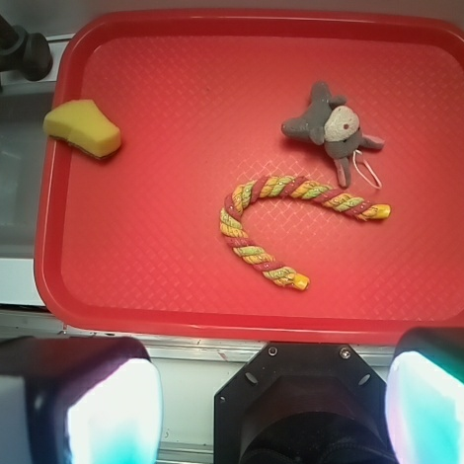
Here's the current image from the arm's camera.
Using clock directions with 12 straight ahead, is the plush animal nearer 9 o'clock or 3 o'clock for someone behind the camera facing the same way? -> 3 o'clock
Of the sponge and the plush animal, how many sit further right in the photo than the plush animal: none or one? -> None
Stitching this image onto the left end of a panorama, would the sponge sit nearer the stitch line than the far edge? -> No
